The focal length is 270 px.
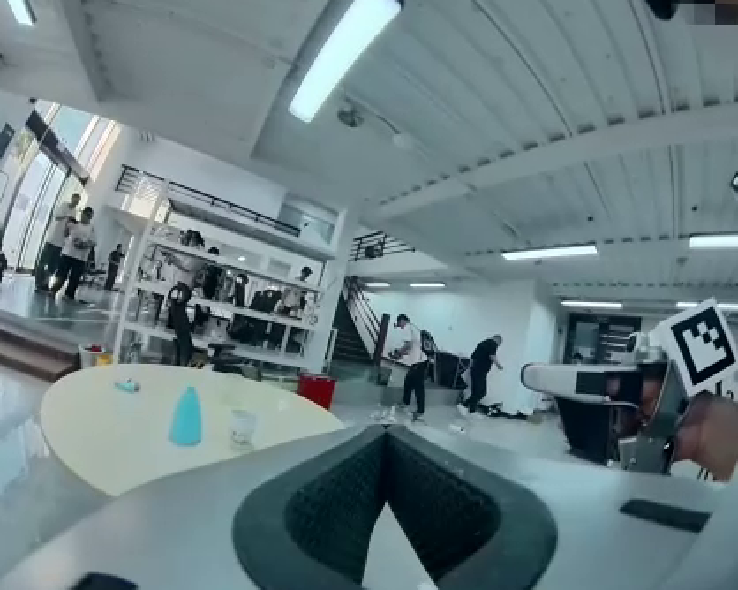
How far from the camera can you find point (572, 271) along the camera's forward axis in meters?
4.043

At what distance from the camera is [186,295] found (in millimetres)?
1849

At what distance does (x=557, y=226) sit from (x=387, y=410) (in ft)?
11.201

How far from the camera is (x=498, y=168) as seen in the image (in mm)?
2196

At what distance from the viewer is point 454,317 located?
5687 mm

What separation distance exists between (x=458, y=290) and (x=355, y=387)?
129.05 inches

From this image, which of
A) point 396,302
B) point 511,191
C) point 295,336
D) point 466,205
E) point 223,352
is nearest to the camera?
point 223,352

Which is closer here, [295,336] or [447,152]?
[447,152]

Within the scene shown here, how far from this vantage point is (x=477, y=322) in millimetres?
5331

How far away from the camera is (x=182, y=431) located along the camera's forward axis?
542 mm

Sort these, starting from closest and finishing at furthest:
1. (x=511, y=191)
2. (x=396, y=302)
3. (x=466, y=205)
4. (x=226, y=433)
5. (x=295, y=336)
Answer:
1. (x=226, y=433)
2. (x=511, y=191)
3. (x=466, y=205)
4. (x=295, y=336)
5. (x=396, y=302)

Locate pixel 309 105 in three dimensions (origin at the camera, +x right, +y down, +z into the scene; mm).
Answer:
(-427, -1343, 1646)

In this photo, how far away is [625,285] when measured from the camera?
12.508ft

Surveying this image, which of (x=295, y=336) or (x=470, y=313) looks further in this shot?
(x=470, y=313)

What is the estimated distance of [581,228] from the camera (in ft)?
8.939

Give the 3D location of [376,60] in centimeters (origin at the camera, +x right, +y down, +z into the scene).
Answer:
(4.0, -163.4, 151.6)

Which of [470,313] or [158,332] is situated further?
[470,313]

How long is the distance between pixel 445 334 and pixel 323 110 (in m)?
4.889

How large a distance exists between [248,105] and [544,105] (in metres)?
2.578

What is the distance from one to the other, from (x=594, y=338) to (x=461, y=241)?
13.273 ft

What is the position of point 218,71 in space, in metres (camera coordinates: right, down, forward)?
(-1.327, -1.943, 1.760)

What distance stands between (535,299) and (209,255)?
17.651ft

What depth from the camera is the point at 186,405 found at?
563mm
